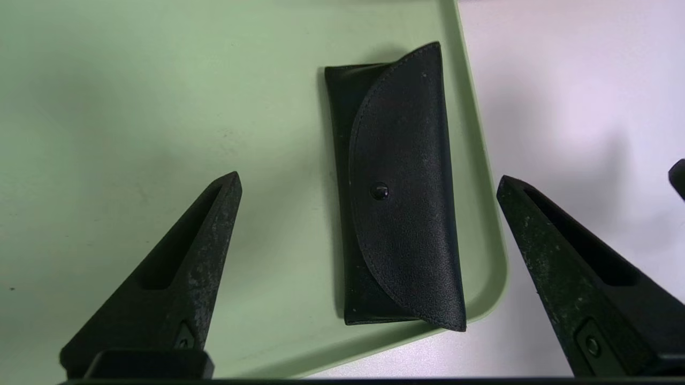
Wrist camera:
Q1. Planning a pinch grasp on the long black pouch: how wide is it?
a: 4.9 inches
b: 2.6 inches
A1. b

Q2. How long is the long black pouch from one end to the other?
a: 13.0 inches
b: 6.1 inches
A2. b

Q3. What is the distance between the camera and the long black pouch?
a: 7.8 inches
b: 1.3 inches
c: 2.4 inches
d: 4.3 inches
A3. a

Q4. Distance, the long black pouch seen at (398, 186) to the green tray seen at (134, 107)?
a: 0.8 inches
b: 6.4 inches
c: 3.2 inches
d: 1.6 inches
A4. b

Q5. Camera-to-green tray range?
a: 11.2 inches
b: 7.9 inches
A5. b

